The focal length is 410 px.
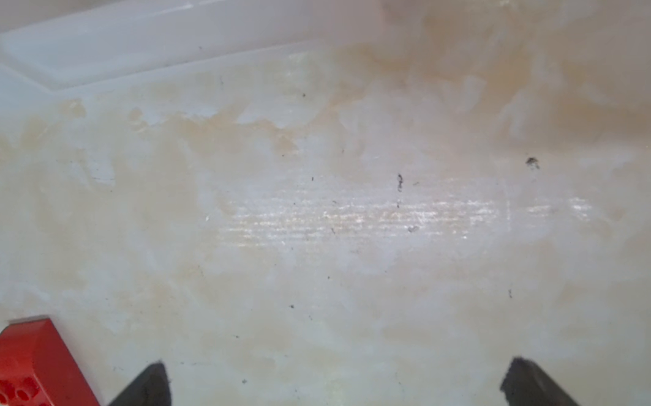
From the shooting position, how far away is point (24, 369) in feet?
0.73

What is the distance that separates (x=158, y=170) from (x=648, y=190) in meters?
0.18

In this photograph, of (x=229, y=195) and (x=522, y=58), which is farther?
(x=229, y=195)

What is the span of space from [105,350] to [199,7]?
0.651 feet

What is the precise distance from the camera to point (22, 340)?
0.23 meters

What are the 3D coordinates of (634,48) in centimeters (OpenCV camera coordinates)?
(9.3, -4.4, 11.7)

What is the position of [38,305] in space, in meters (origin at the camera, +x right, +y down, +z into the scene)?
(-0.152, 0.049, 0.231)

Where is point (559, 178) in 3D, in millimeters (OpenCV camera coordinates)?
(80, -9, 138)

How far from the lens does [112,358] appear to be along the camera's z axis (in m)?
0.23

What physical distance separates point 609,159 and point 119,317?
0.23 meters

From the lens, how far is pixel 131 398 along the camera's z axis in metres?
0.09

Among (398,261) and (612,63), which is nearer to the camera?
(612,63)

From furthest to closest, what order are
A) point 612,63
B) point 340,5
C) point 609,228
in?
point 609,228 > point 612,63 > point 340,5

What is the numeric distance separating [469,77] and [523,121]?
0.076 feet

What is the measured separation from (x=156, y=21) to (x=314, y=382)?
165 mm

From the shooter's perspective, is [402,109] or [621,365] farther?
[621,365]

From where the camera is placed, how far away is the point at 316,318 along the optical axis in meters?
0.19

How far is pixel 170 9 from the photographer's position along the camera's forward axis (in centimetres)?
9.9

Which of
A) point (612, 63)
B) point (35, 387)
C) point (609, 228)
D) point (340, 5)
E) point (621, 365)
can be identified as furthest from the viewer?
point (35, 387)

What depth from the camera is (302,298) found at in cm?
18.7

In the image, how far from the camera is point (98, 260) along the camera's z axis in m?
0.21

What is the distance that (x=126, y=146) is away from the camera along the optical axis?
0.17 m

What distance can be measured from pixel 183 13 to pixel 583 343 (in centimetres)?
17.8
